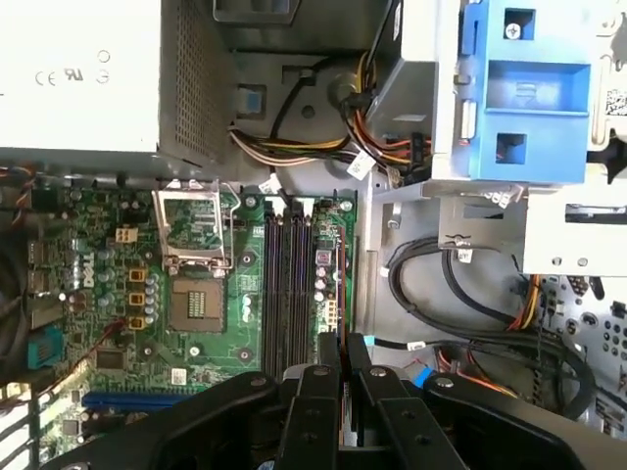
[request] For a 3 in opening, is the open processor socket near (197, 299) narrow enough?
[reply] yes
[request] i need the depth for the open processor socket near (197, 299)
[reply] 11.6 in
